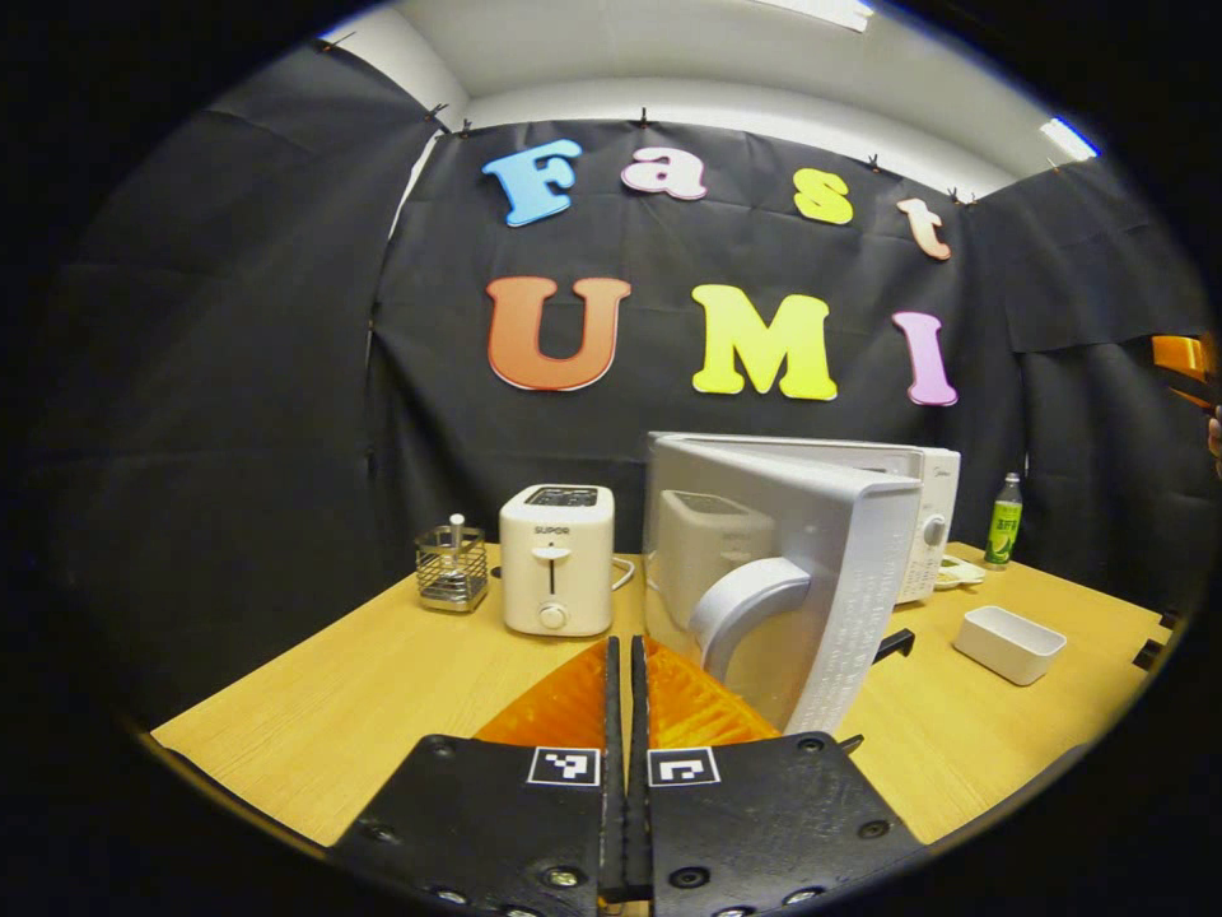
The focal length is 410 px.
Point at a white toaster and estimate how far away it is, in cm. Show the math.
Pixel: (556, 520)
Opposite edges: (502, 560), (611, 560)
Apparent size = 611 - 502 = 109 px
Actual size ≈ 11.9 cm
Depth = focal length × actual size / apparent size = 410 × 11.9 / 109 = 44.8 cm
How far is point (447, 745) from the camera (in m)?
0.061
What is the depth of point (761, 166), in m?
0.847
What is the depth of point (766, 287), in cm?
87.6
